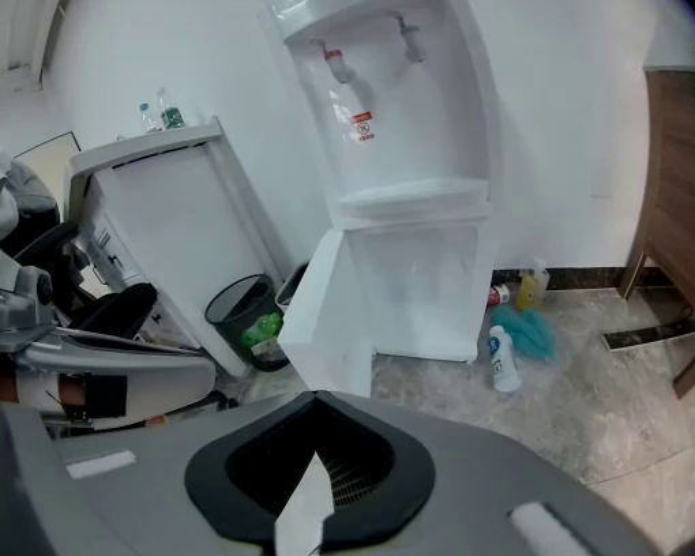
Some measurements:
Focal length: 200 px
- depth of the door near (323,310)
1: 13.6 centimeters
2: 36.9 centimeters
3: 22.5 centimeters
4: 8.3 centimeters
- 3
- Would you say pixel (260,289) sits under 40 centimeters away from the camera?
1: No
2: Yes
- 1
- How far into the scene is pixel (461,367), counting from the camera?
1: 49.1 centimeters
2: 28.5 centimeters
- 1
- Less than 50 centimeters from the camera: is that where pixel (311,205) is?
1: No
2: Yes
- 1
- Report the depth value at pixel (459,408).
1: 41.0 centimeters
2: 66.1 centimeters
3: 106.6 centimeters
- 1
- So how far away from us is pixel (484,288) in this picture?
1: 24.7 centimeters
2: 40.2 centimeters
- 2
